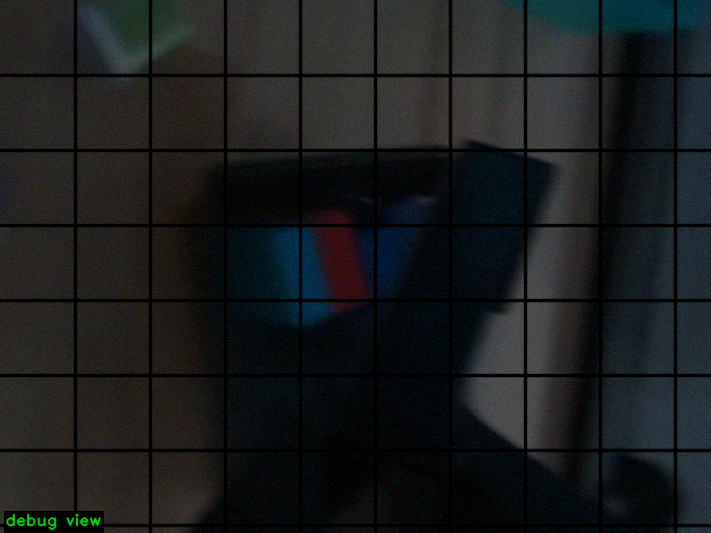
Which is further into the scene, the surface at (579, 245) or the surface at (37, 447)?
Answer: surface at (579, 245)
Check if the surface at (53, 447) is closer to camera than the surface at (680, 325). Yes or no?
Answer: Yes
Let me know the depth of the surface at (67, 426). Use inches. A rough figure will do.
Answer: 11
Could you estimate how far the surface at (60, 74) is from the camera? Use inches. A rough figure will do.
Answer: 11
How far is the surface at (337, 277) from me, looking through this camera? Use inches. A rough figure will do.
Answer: 11
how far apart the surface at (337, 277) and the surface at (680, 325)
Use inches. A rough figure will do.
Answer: 15
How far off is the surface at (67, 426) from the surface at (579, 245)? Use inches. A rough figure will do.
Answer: 12
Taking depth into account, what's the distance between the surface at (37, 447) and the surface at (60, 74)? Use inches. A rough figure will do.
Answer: 5
